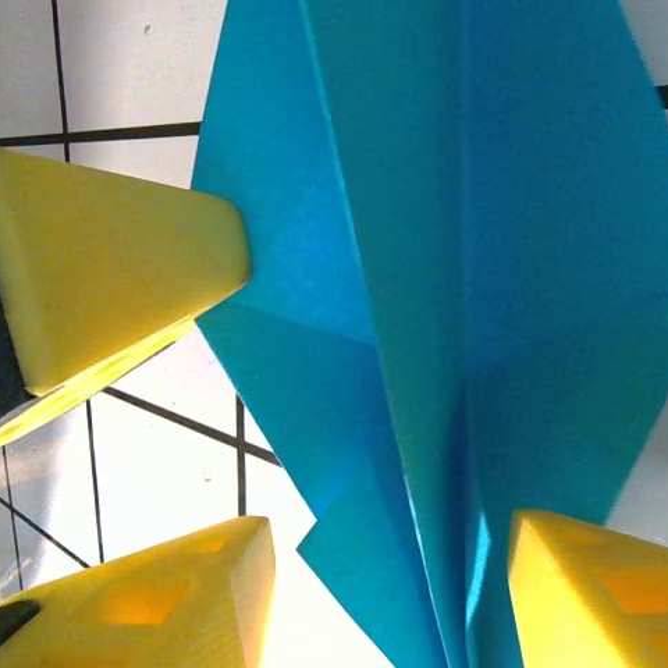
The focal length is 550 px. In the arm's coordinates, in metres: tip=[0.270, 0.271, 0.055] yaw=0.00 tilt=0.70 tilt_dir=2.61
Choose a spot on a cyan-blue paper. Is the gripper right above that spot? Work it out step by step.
Cyan-blue paper: at (457, 334)
Going straight down, the gripper lands at: (413, 524)
Offset right in the image ≈ 0.004 m
Offset up in the image ≈ 0.034 m
Image right, in the arm's axes = (cos(yaw), sin(yaw)) = (cos(0.00), sin(0.00)) = (1.000, 0.000)
Image up, in the arm's axes = (-sin(yaw), cos(yaw)) = (0.000, 1.000)
Move = offset right × image right + offset up × image up = 0.004 × (1.000, 0.000) + 0.034 × (0.000, 1.000) = (0.004, 0.034) m
Target = tip + move = (0.270, 0.271) + (0.004, 0.034) = (0.274, 0.305) m
Length of the move = √(0.004² + 0.034²) = 0.034 m
Lined up (within 0.02 m)? 0.034 ≥ 0.02, so no
